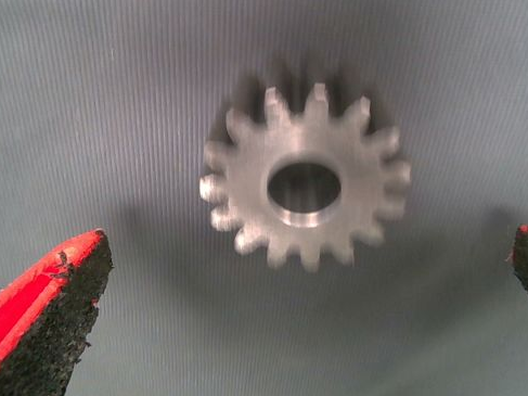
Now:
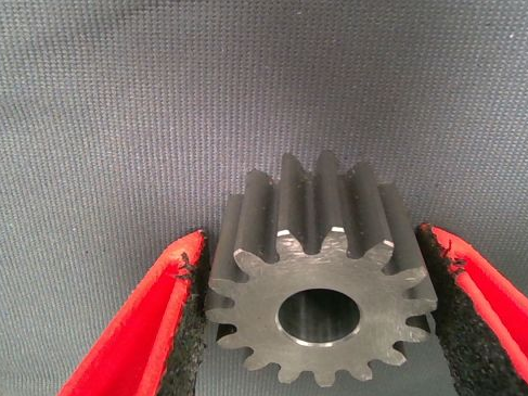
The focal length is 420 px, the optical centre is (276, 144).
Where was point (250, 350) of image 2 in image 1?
[242, 223]
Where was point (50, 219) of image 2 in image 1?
[56, 125]
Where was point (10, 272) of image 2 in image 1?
[17, 183]
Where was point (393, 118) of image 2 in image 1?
[371, 18]
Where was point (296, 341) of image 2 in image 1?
[282, 211]
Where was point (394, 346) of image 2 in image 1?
[373, 215]
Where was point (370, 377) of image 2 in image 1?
[352, 251]
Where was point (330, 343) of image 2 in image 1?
[314, 213]
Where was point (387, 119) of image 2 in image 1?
[366, 19]
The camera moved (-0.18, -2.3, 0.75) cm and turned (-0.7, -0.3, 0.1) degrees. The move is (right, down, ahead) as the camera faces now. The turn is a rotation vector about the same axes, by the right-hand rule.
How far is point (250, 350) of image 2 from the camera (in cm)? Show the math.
Same point in image 1: (242, 223)
Lens distortion: small
Corrected for the turn = (242, 223) rotated by (0.7, 0.3, -0.1) degrees = (244, 218)
Shift in y = 218 - 350 = -132 px
Pixels from centre = 218 - 144 = 74 px
Depth = (focal length × move down - pixels from centre × move ahead) / shift = (420 × (-2.3) - 74 × 0.75) / (-132) = (-966 - 55.5) / (-132) = -1021.5 / (-132) = 7.7 cm
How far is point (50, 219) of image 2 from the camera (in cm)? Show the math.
Same point in image 1: (56, 125)
Lens distortion: small
Corrected for the turn = (56, 125) rotated by (0.7, 0.3, -0.1) degrees = (59, 120)
Shift in y = 120 - 219 = -99 px
Pixels from centre = 120 - 144 = -24 px
Depth = (focal length × move down - pixels from centre × move ahead) / shift = (420 × (-2.3) - (-24) × 0.75) / (-99) = (-966 - (-18)) / (-99) = -948 / (-99) = 9.6 cm
